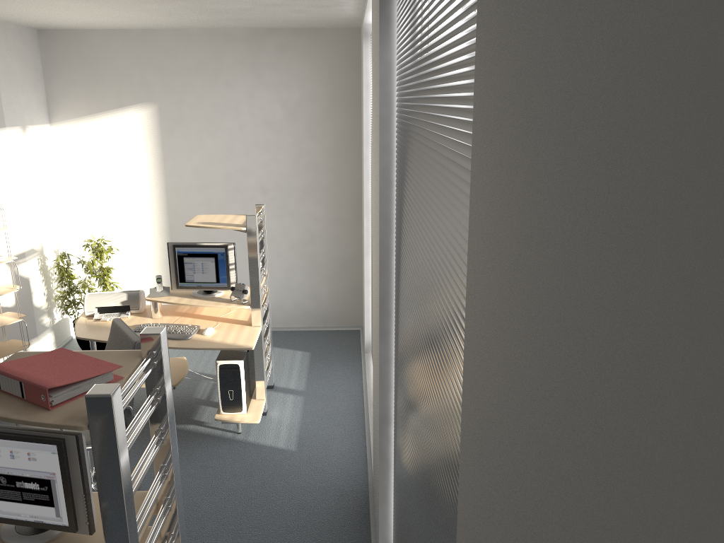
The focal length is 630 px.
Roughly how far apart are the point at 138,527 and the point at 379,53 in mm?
1937

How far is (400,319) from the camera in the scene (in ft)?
8.04

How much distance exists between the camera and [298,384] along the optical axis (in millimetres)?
5360

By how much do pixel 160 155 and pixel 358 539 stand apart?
421 centimetres

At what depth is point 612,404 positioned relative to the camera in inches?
11.9

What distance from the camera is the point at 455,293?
116cm

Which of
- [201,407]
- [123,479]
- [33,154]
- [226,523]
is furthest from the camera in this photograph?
[33,154]

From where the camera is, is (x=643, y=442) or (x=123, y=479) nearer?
(x=643, y=442)

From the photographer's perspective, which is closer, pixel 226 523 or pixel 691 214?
pixel 691 214

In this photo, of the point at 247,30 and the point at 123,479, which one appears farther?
the point at 247,30

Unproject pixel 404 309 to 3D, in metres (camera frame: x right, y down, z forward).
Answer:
(0.15, 0.14, 2.25)

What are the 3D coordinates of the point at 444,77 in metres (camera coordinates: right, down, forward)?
(0.17, -0.40, 1.28)

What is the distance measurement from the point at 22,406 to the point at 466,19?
5.39 ft

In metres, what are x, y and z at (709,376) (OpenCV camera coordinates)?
(0.12, 0.04, 0.22)

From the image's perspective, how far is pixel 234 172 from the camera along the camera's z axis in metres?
6.19

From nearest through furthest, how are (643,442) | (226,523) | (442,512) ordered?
(643,442)
(442,512)
(226,523)

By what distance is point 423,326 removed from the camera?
1672mm

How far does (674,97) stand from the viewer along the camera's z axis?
0.79 ft

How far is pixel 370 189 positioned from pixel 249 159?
142cm

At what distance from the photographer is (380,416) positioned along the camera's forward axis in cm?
294

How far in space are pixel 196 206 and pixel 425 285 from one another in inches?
199

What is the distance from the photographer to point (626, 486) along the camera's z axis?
289 mm

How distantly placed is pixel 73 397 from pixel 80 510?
463 millimetres
